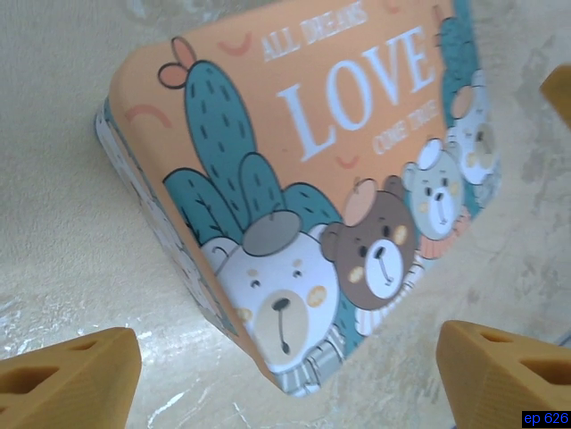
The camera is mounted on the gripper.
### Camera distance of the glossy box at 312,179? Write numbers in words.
twelve centimetres

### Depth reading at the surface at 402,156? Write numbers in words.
fifteen centimetres

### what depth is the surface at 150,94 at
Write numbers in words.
nine centimetres

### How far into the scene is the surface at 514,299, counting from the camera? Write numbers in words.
forty centimetres

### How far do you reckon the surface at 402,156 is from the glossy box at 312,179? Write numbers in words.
five centimetres

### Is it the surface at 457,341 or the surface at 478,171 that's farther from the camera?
the surface at 478,171

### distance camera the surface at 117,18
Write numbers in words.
fifteen centimetres

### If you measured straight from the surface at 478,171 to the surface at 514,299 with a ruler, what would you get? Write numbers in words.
thirty centimetres

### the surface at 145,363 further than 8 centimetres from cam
yes

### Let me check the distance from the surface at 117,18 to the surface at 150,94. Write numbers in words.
nine centimetres

